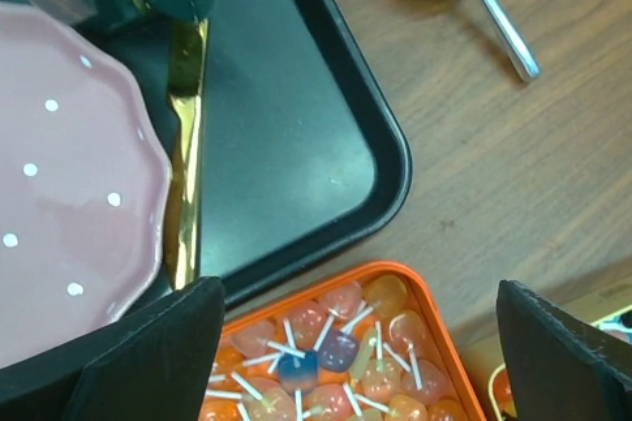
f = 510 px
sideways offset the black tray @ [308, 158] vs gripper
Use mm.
It comes to 35 mm to the left.

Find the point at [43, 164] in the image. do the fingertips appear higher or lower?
In the image, the fingertips appear lower than the point at [43, 164].

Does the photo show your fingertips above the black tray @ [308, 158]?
No.

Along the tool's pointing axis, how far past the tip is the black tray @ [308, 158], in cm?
Approx. 12.6 cm.

